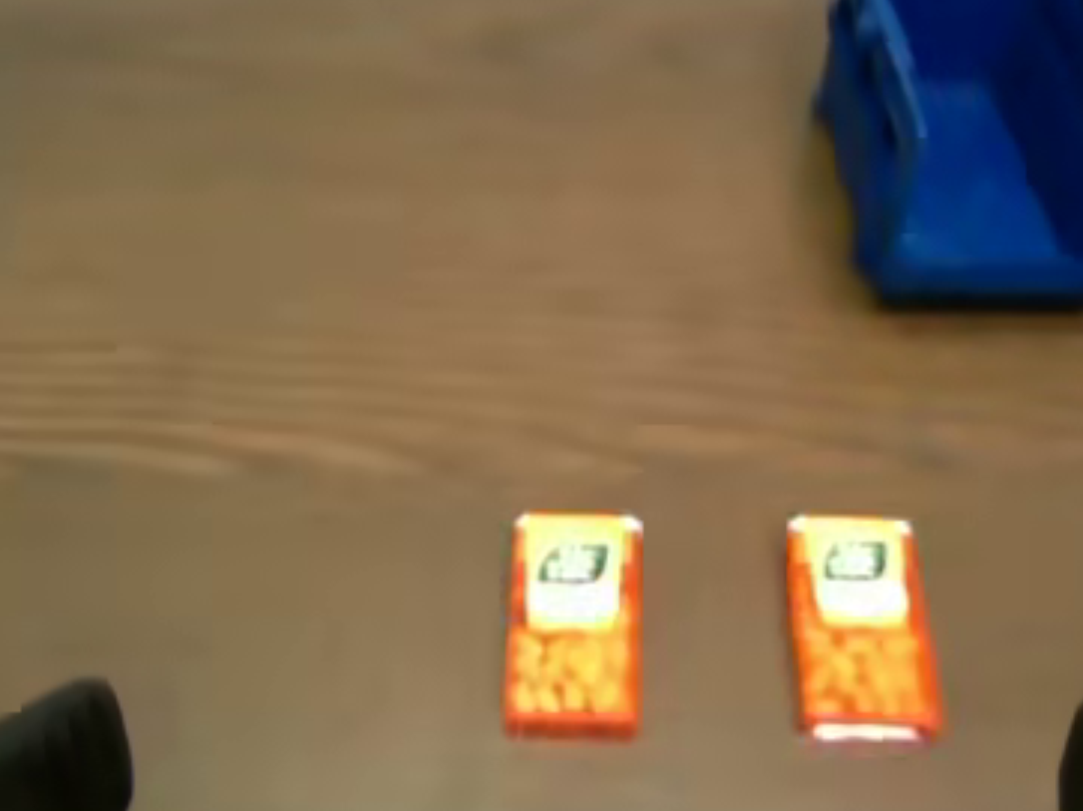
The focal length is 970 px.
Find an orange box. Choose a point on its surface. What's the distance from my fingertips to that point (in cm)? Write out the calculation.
Where the fingertips would meet: at (576, 750), depth: about 9.6 cm
Orange box: at (857, 611), depth: about 27.9 cm
Ahead = object depth - fingertip depth = 27.9 - 9.6 = 18.3 cm
Right of the fingertips: about 8.1 cm
Down from the fingertips: about 2.8 cm
Distance = sqrt(ahead^2 + right^2 + down^2) = sqrt(18.3^2 + 8.1^2 + 2.8^2) = 20.2 cm
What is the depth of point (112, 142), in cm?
42.7
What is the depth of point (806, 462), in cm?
32.7
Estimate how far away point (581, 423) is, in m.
0.335
